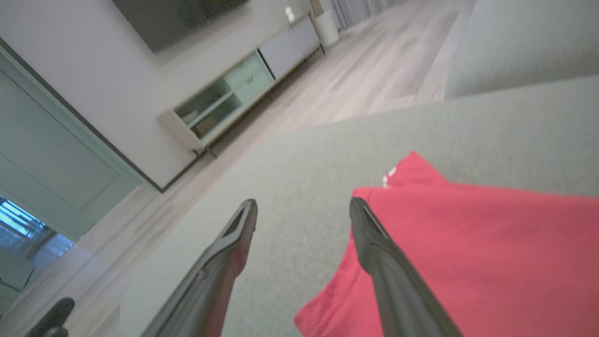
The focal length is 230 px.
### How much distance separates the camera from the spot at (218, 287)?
0.07 metres

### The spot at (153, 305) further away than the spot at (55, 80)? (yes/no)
no

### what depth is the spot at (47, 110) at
1.84 metres

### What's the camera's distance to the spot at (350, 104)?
1.39 metres

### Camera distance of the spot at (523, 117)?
0.21 metres

